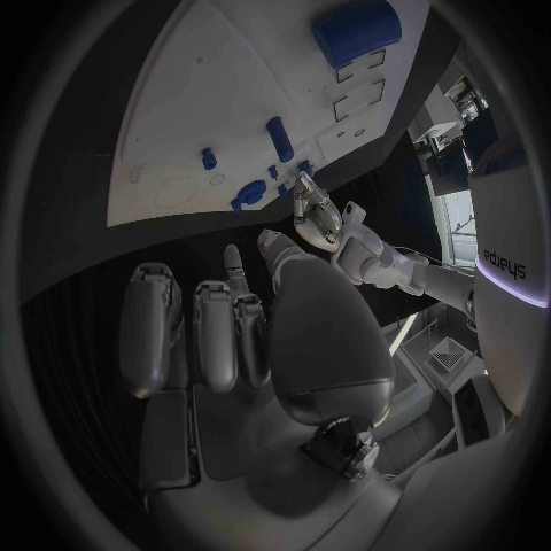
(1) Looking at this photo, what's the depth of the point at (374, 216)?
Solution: Approx. 968 mm
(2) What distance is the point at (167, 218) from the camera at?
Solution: Approx. 220 mm
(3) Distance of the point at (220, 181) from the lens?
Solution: Approx. 213 mm
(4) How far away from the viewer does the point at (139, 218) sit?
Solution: Approx. 163 mm
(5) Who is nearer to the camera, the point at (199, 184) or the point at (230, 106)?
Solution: The point at (230, 106)
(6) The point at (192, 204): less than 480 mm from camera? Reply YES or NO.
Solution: YES
